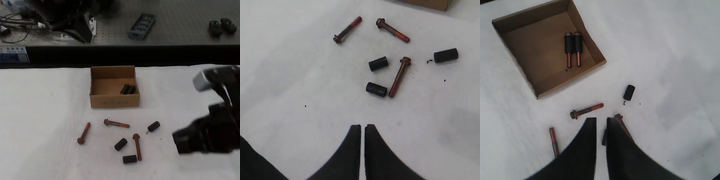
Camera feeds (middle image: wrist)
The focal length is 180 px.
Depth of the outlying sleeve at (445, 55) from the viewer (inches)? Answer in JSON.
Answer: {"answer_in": 11.6}
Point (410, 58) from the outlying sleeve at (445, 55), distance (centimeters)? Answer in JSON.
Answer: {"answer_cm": 5.7}
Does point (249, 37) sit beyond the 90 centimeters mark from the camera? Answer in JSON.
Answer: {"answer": false}
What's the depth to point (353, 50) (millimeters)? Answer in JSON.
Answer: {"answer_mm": 364}
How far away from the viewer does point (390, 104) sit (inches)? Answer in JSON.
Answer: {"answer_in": 12.2}
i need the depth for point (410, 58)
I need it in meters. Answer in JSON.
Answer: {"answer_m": 0.324}
